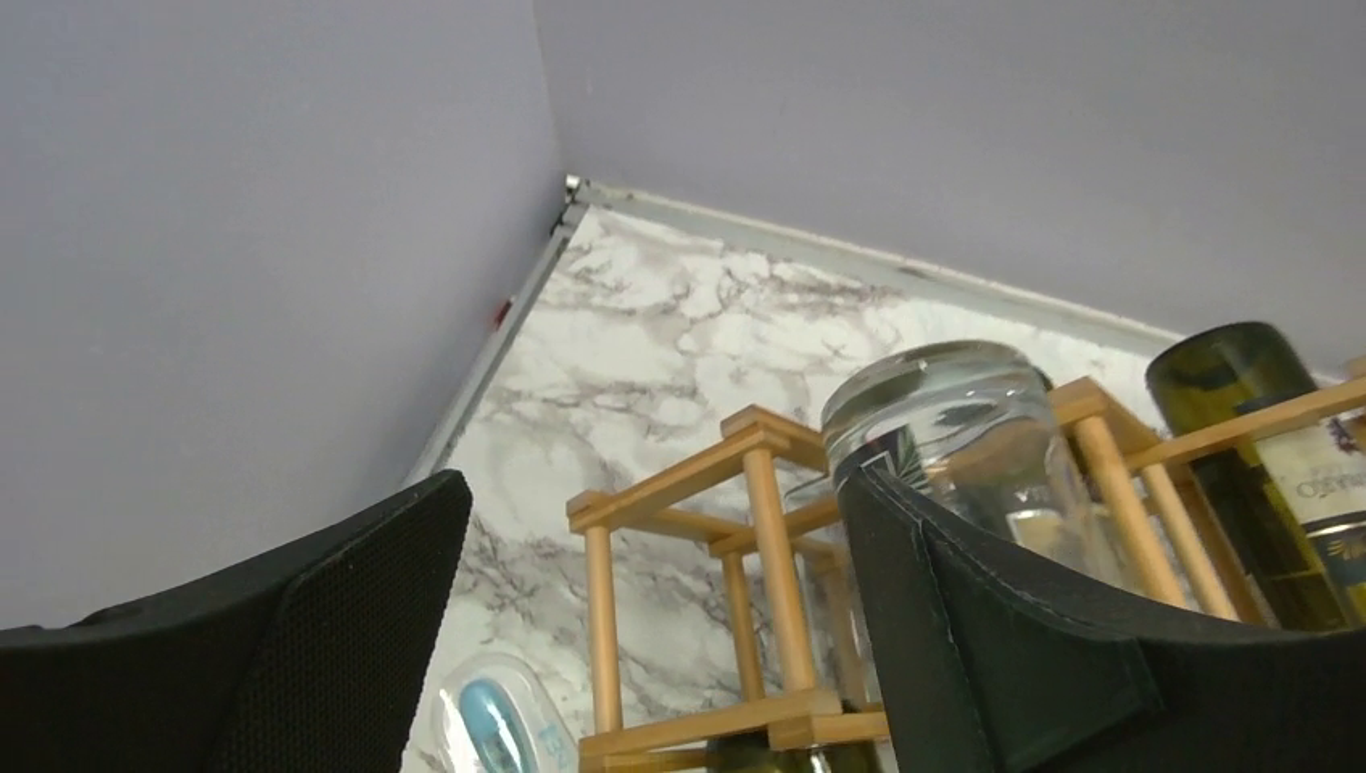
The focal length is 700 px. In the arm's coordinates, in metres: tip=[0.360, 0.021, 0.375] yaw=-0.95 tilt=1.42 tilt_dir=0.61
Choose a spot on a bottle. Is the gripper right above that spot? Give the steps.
Bottle: at (1283, 483)
Where the gripper would land: (653, 712)
Error right in the picture ≈ 0.323 m
Error up in the picture ≈ 0.082 m
Picture right, in the arm's axes = (cos(yaw), sin(yaw)) = (cos(-0.95), sin(-0.95)) = (0.582, -0.813)
Picture up, in the arm's axes = (-sin(yaw), cos(yaw)) = (0.813, 0.582)
Move = error right × picture right + error up × picture up = 0.323 × (0.582, -0.813) + 0.082 × (0.813, 0.582) = (0.255, -0.215) m
Goal = tip + move = (0.360, 0.021) + (0.255, -0.215) = (0.615, -0.194) m
Length of the move = √(0.255² + (-0.215)²) = 0.334 m
Lined up (within 0.02 m)? 0.334 ≥ 0.02, so no
